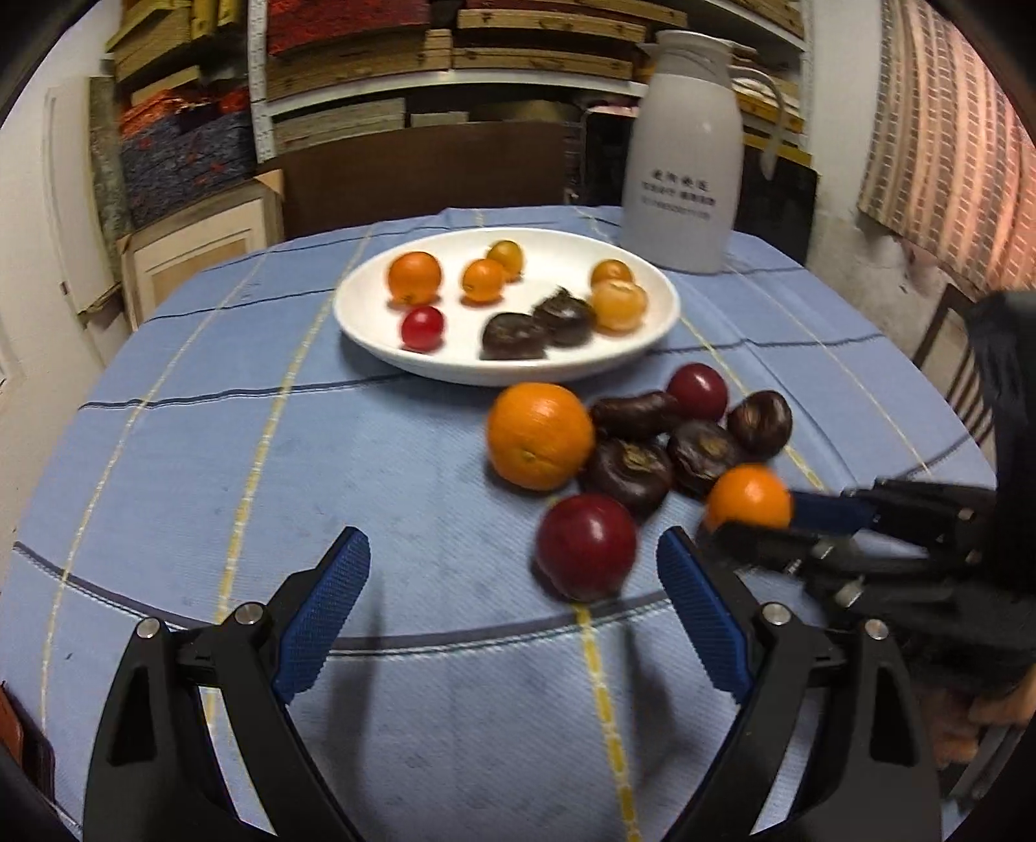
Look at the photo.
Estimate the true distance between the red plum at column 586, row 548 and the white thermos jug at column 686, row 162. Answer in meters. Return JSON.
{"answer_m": 0.404}
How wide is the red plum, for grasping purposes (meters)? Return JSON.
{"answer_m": 0.038}
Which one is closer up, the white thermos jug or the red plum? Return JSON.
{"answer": "red plum"}
